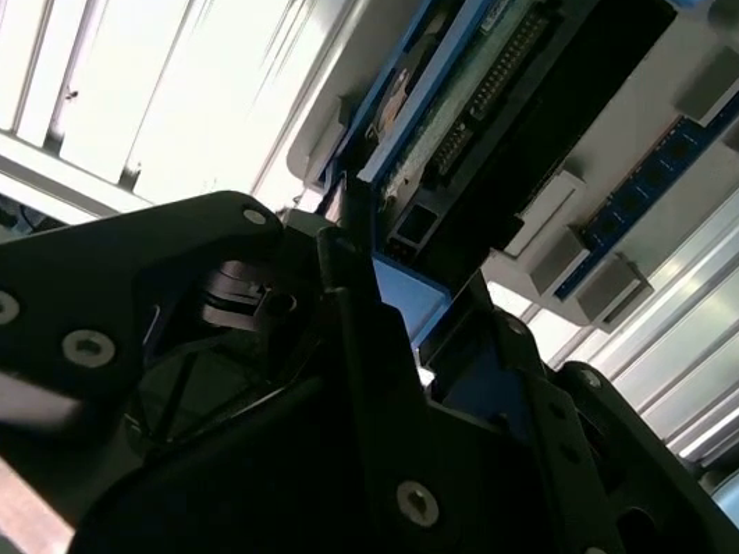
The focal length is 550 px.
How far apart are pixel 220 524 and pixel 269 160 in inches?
9.54

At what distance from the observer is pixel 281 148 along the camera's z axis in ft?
0.924

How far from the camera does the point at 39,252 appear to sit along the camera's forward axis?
0.255ft

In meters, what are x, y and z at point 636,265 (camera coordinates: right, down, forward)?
(0.151, -0.007, 0.311)

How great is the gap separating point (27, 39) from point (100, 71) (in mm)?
35

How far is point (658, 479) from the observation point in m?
0.102

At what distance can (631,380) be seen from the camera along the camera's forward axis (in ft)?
1.212

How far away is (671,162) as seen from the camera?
0.857 feet

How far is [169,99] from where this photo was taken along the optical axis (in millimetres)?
267

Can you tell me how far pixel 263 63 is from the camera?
0.259 meters

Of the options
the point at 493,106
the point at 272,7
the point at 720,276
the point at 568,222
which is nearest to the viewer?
the point at 493,106

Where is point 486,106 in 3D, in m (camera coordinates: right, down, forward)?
(0.025, -0.037, 0.118)

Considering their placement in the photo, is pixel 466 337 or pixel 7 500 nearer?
pixel 7 500

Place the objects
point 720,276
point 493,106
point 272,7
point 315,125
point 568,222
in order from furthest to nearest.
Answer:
point 720,276 → point 568,222 → point 315,125 → point 272,7 → point 493,106

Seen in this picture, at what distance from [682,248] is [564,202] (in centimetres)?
8.9

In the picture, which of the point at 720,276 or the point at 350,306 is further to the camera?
the point at 720,276

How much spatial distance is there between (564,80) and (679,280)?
0.865 ft

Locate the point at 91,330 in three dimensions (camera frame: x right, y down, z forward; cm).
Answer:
(-3.6, 0.7, 7.1)

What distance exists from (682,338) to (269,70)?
0.975ft

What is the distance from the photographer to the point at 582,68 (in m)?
0.109

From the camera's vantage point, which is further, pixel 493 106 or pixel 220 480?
pixel 493 106

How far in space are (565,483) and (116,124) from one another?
0.270 m

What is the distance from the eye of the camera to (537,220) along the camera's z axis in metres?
0.287
